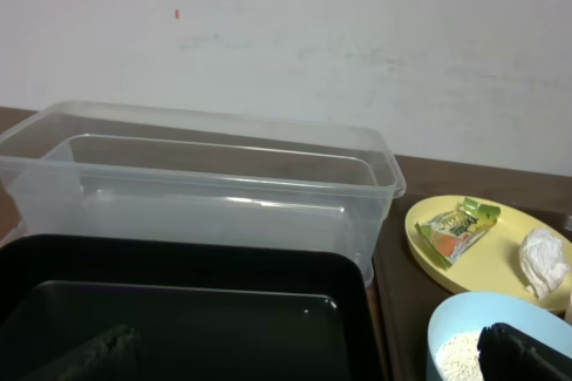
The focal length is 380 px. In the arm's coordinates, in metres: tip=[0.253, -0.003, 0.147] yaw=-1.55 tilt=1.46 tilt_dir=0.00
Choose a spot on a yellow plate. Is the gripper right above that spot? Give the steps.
Yellow plate: pixel (485, 271)
Where the gripper would land: below the picture
Offset right in the picture ≈ 0.199 m
Offset up in the picture ≈ 0.225 m
Picture right, in the arm's axes = (cos(yaw), sin(yaw)) = (cos(-1.55), sin(-1.55)) = (0.021, -1.000)
Picture up, in the arm's axes = (-sin(yaw), cos(yaw)) = (1.000, 0.021)
Move = offset right × picture right + offset up × picture up = 0.199 × (0.021, -1.000) + 0.225 × (1.000, 0.021) = (0.229, -0.194) m
Target = tip + move = (0.253, -0.003) + (0.229, -0.194) = (0.482, -0.197) m
Length of the move = √(0.229² + (-0.194)²) = 0.300 m
Lined up (within 0.02 m)? 0.300 ≥ 0.02, so no
